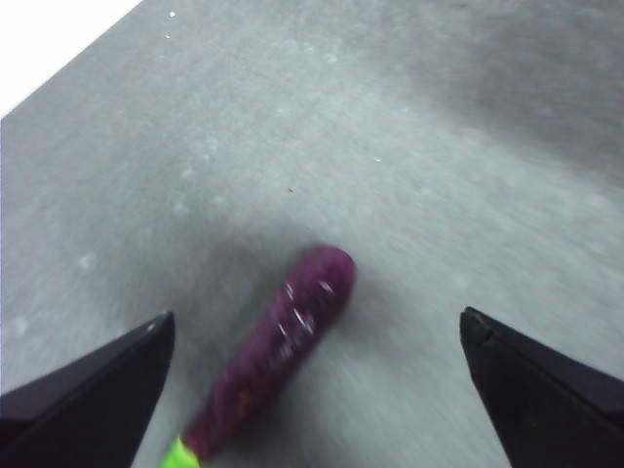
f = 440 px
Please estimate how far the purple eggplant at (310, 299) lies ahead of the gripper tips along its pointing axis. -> 127 mm
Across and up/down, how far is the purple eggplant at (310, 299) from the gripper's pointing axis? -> 5 mm to the left, 62 mm down
